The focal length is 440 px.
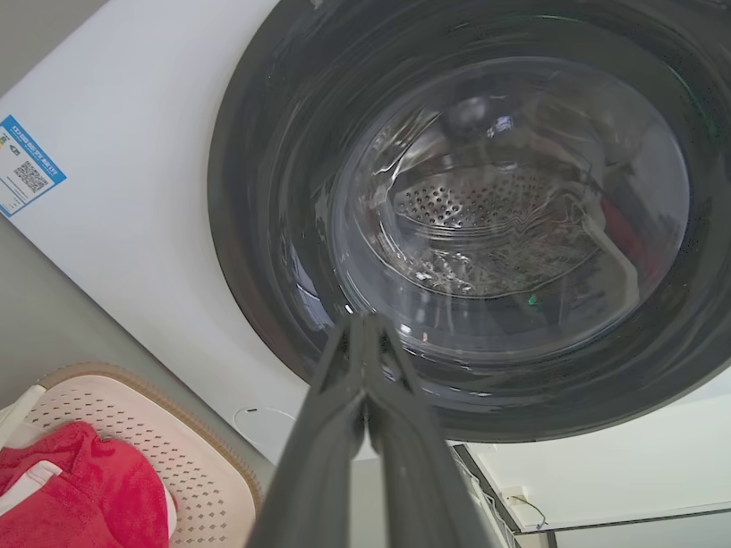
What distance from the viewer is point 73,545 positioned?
0.338 metres

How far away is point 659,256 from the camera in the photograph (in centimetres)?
36.3

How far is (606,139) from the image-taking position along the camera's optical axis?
1.063 feet

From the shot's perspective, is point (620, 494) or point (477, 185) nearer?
point (477, 185)

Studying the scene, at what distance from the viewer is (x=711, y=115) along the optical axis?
273 mm

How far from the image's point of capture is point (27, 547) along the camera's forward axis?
315 mm

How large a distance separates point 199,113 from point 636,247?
0.380 metres

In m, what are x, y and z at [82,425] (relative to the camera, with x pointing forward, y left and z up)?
(0.387, 0.252, -0.135)

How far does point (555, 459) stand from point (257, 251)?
49.64 inches

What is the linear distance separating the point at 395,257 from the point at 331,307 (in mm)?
78

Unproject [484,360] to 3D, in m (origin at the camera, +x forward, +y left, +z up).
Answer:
(0.463, -0.126, -0.092)

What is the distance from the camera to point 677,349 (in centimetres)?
38.2

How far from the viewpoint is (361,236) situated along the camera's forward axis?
1.314 feet

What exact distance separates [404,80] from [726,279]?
0.969 ft

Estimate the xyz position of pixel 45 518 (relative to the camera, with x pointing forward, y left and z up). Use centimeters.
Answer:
(33.2, 24.8, -18.9)

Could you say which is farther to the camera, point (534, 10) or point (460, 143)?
point (460, 143)

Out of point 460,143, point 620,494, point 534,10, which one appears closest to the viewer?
point 534,10

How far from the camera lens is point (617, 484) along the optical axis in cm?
133.3

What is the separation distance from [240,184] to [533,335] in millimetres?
325

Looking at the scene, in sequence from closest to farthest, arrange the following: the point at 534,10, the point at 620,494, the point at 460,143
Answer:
the point at 534,10 → the point at 460,143 → the point at 620,494

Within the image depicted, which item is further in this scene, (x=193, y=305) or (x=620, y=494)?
(x=620, y=494)

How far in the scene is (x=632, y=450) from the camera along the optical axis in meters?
1.215

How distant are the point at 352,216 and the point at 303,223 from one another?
0.045 m
